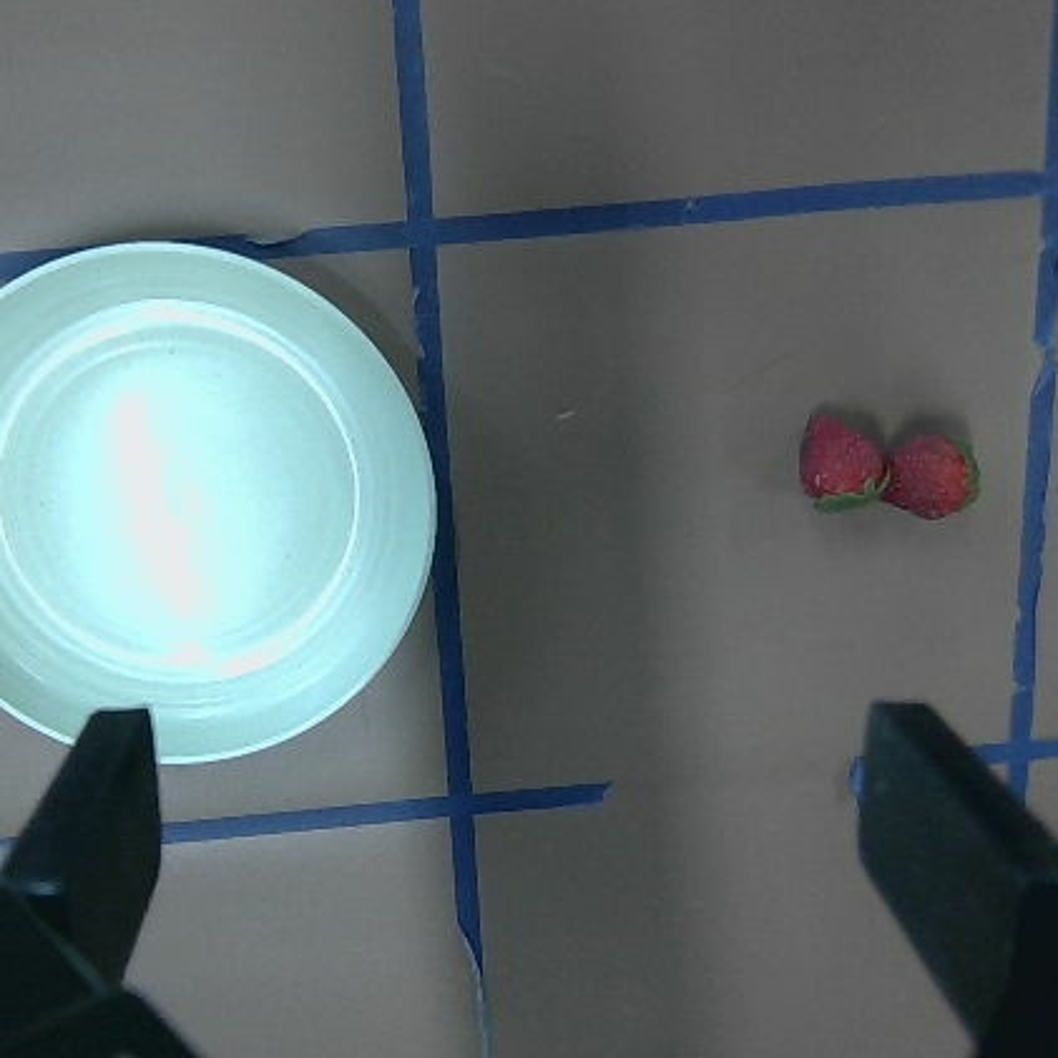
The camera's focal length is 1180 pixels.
| breadth of the red strawberry located at (840,461) (centimetres) | 3.1 |
| the red strawberry located at (840,461) distance to camera (centimetres) | 43.7 |
